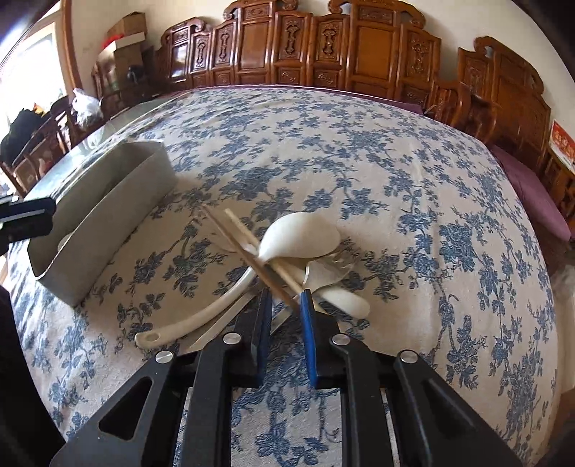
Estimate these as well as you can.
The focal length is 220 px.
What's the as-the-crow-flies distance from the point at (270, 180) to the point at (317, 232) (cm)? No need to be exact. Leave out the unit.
11
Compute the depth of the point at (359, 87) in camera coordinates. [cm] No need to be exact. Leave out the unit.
90
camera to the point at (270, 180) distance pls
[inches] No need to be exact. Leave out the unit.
9
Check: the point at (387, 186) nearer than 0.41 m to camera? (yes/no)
Yes
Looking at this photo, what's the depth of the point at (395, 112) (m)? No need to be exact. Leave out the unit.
0.41
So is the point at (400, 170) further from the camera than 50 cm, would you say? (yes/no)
No
